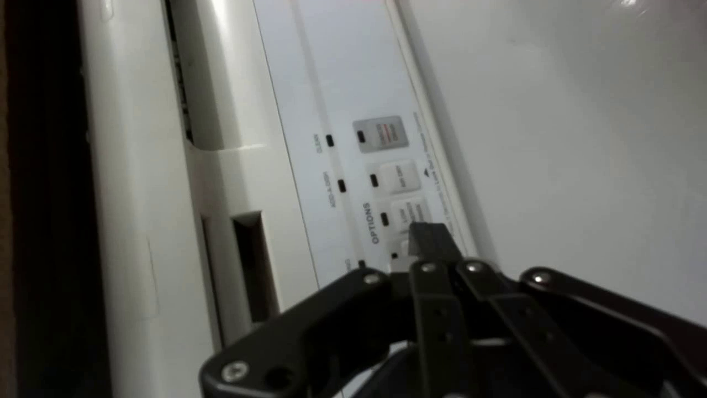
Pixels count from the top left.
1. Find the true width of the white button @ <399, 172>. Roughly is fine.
Just about 2cm.
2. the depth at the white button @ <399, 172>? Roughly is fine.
19cm, roughly.
